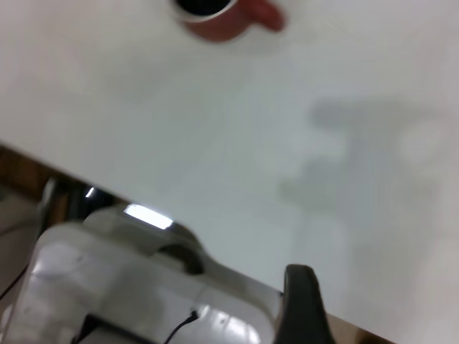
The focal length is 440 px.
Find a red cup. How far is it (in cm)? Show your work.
Location: (222, 25)
Edge pixels: (179, 20), (284, 20)
Apparent size = 284 - 179 = 105 px
True size ≈ 10.0 cm
Distance = focal length × true size / apparent size = 440 × 10.0 / 105 = 41.9 cm
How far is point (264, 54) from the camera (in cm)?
48.7
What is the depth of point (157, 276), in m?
0.553
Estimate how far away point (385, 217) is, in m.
0.486
